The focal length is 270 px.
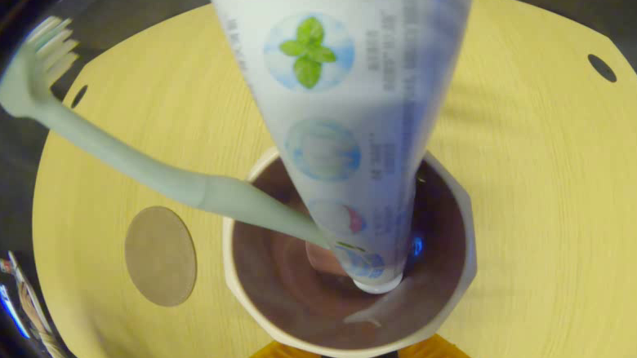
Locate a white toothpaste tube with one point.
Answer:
(345, 77)

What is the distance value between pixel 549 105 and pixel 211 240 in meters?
0.319

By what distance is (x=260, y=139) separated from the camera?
199mm

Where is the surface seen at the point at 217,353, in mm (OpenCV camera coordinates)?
(-93, 158, 160)

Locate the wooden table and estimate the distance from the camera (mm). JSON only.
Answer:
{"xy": [559, 208], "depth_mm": 140}

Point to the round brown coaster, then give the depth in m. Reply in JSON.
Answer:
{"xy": [161, 254], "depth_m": 0.190}

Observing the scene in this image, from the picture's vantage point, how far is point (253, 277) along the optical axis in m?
0.086

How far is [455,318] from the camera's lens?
138 millimetres

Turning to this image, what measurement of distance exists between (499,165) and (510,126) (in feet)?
0.142

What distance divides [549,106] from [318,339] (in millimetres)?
267

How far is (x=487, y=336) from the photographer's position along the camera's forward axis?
0.417ft

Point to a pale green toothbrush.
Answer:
(125, 163)

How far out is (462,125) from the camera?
0.569ft

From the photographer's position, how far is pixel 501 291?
13.5cm

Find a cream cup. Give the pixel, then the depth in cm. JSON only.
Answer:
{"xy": [280, 289], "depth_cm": 9.3}

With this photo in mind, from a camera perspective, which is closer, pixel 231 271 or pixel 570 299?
pixel 231 271

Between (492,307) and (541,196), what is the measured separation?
0.104 metres

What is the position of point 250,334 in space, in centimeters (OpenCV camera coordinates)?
(-5.7, 12.9, 16.0)

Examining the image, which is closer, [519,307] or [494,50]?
[519,307]

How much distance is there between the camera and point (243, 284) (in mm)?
79

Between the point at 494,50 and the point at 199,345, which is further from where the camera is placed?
the point at 494,50

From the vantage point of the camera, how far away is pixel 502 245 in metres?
0.145
